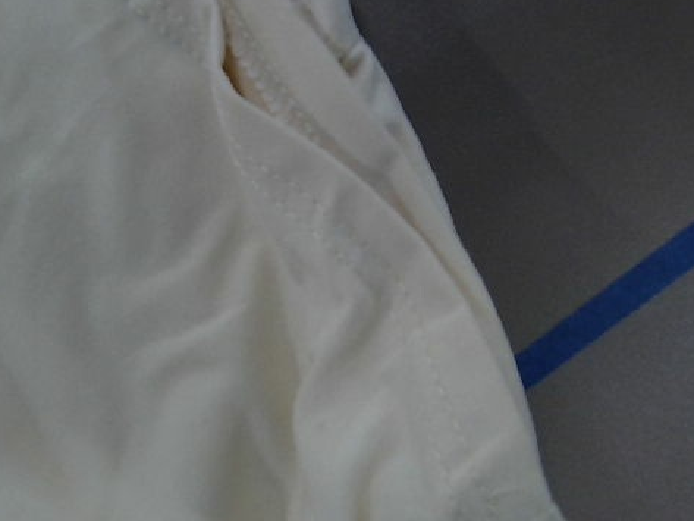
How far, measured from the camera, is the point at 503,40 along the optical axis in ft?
0.574

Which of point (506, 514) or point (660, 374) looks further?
point (660, 374)

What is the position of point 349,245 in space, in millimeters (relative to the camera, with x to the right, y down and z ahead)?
(1, -4, 166)

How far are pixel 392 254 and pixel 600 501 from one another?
97 mm

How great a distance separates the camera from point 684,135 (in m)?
0.179

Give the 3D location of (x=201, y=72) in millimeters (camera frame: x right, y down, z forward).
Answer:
(-38, -49, 175)

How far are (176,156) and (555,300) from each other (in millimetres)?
109

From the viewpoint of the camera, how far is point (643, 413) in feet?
0.628

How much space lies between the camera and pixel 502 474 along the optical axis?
0.144 meters

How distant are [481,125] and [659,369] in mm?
82

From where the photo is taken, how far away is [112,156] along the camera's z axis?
17.7 cm

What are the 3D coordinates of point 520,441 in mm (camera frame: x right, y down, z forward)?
(36, 38, 146)

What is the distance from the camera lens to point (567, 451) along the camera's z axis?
0.194 meters

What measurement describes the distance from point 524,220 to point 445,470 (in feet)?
0.239

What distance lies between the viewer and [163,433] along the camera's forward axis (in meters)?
0.181

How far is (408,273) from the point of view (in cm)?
16.1

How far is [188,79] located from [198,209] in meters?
0.034

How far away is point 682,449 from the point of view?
19.3cm

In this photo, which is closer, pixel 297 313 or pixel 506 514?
pixel 506 514

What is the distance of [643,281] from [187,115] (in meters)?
0.129

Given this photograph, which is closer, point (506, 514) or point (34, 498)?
point (506, 514)
